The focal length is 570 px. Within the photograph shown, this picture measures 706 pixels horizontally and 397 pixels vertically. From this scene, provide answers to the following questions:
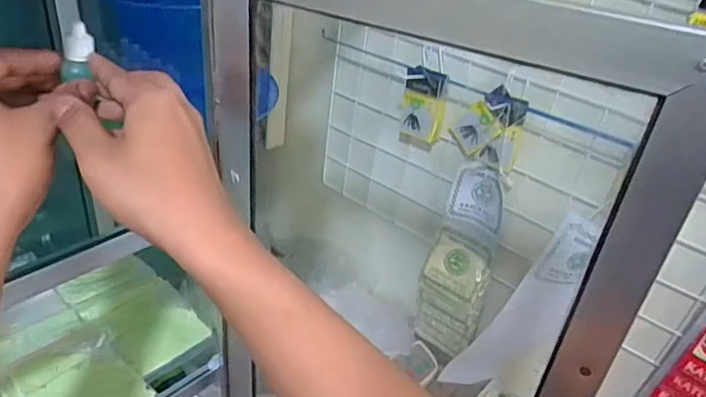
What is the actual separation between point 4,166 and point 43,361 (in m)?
0.322

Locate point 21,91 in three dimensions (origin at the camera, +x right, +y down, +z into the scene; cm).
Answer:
(-21.6, -7.0, 36.4)

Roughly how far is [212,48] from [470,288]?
0.554 metres

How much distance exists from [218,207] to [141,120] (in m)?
0.064

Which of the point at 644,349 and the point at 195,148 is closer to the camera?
the point at 195,148

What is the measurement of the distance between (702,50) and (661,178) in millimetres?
61

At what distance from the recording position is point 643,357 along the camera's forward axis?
74.2 cm

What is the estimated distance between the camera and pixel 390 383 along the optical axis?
0.315m

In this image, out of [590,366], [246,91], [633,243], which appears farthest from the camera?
[246,91]

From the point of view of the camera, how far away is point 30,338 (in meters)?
0.562

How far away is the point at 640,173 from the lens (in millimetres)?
281

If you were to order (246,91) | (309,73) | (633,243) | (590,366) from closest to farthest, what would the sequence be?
(633,243) → (590,366) → (246,91) → (309,73)

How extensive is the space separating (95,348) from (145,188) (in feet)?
1.117

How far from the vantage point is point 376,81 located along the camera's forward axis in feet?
2.757

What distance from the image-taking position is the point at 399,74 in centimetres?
81.1

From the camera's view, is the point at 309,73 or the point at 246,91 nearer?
the point at 246,91

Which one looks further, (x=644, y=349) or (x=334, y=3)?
(x=644, y=349)

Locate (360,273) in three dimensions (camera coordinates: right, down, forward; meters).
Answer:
(0.011, 0.128, 0.971)

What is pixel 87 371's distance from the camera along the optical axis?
54.0cm

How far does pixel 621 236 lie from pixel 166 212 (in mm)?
237

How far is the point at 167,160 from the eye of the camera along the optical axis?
308mm

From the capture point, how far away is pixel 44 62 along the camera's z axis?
36.5 centimetres

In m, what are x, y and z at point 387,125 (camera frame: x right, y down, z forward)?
(0.050, -0.109, 0.860)
